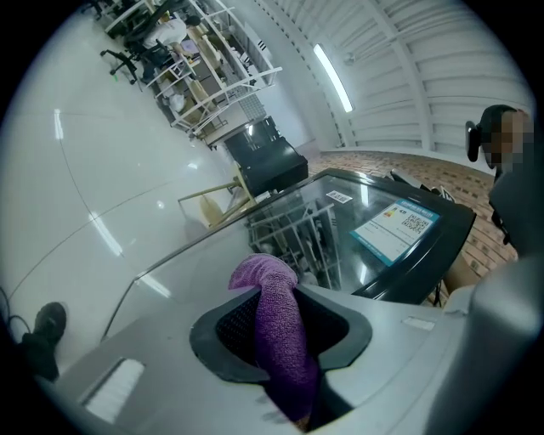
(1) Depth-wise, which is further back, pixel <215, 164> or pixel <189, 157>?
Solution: pixel <215, 164>
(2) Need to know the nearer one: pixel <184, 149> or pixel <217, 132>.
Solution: pixel <184, 149>
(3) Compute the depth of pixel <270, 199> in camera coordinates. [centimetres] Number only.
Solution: 37
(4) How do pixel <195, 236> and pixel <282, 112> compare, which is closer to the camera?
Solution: pixel <195, 236>
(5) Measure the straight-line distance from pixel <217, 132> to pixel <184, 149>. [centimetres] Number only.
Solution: 161
